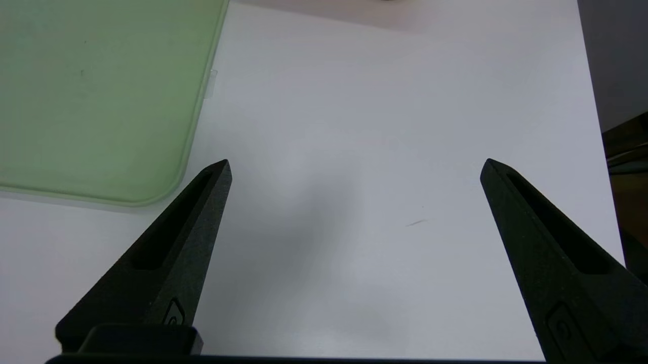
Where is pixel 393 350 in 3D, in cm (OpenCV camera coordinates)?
(5.1, 12.8, 25.0)

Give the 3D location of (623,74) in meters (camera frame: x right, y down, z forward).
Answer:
(0.594, -0.221, 0.651)

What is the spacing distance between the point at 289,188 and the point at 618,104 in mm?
815

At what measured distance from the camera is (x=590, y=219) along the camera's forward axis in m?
0.311

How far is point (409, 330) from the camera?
0.256 metres

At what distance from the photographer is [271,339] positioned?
0.791 ft

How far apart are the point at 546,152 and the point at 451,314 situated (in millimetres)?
193

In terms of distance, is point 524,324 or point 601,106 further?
point 601,106

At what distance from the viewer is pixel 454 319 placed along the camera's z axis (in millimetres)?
264

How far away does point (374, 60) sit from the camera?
1.093 ft

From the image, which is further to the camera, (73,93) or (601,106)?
(601,106)

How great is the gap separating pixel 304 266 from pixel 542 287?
7.73 inches

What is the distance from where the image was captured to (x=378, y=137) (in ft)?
1.004

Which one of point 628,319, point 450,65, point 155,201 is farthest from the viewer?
point 450,65

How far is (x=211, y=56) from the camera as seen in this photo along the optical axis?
1.001 feet

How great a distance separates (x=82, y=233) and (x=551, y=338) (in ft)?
0.953

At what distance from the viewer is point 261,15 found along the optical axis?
331 millimetres

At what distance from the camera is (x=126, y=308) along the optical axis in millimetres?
63

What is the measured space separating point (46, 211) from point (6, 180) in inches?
1.56

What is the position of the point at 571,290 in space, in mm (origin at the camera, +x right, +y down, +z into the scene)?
(54, 24, 72)

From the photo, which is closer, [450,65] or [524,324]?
[524,324]

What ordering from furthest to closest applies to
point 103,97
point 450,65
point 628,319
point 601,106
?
point 601,106, point 450,65, point 103,97, point 628,319

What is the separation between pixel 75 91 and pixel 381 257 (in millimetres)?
295
